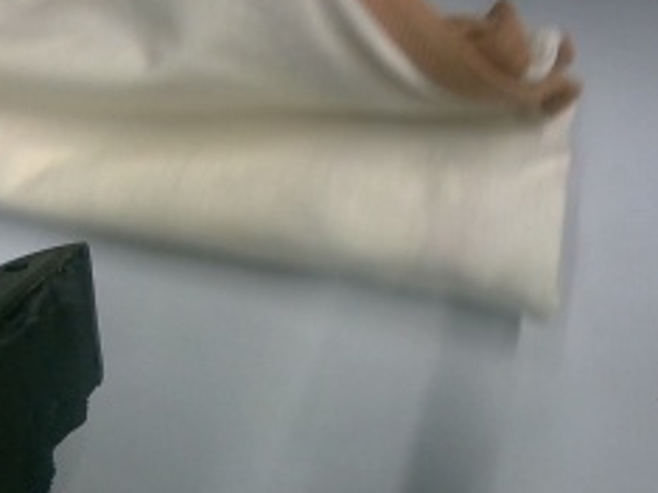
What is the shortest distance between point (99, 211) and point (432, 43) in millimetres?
104

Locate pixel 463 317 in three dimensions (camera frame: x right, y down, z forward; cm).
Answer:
(3.6, 1.9, 16.1)

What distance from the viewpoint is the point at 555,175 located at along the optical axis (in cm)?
15.6

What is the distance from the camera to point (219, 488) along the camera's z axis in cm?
14.3

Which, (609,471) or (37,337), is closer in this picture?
(37,337)

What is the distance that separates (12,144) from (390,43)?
12.1cm

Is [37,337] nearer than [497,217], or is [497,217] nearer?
[37,337]

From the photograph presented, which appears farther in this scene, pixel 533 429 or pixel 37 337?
pixel 533 429

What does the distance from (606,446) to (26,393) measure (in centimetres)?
13.1

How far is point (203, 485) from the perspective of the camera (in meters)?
0.14

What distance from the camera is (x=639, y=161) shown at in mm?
182

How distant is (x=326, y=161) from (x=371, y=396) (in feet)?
0.20

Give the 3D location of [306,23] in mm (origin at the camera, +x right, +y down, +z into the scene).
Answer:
(-5, -54, 147)

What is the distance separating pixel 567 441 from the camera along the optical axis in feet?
0.48

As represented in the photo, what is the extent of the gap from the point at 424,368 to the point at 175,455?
0.07m

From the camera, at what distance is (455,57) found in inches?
5.62

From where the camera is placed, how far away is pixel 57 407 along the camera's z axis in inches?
3.09

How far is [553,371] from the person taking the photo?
0.15 meters

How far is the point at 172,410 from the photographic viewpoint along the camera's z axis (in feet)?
0.50

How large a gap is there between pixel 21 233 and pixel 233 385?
7.8 cm

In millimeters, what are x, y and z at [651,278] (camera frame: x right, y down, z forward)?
(88, 9, 165)
